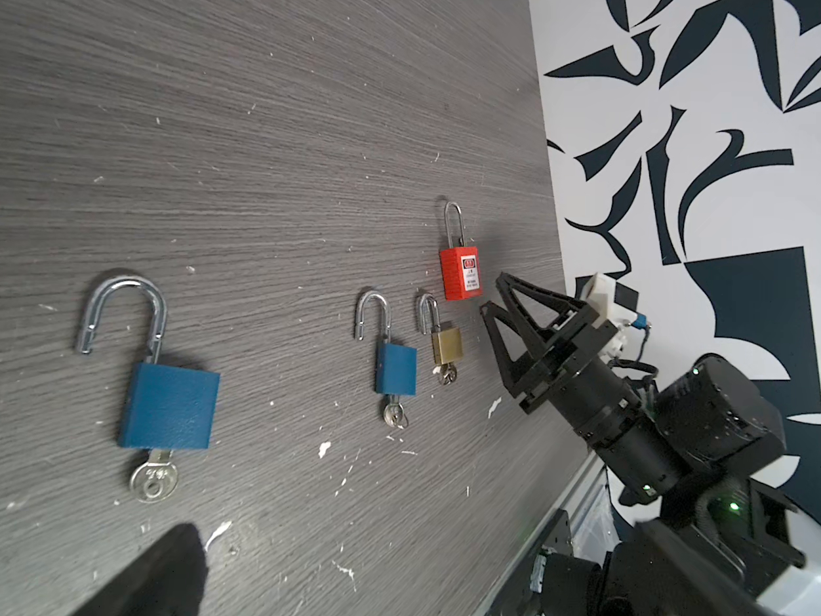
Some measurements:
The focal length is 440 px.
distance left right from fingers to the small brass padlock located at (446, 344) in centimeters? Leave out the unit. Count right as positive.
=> 3.7
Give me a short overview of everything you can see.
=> Four open padlocks lie spread out on a grey-brown wood-grain surface: two blue, one brass-coloured and one red with a label. A black robot arm with a gripper reaches in from the right, and behind it is a white backdrop with bold dark shapes. Dark, blurry parts of my own gripper show along the bottom edge.
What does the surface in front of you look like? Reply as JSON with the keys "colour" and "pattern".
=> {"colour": "greyish brown", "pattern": "streaky wood grain"}
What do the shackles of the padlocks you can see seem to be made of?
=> Shiny, silvery metal
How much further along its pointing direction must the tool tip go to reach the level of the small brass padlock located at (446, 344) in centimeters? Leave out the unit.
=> 27.7
